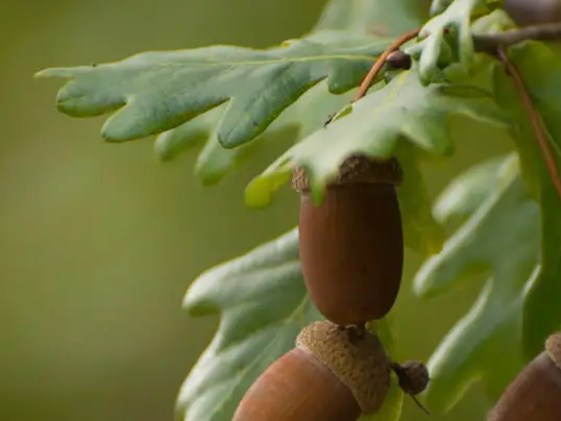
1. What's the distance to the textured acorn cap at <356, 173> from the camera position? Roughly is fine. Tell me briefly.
The textured acorn cap at <356, 173> is at a depth of 26 cm.
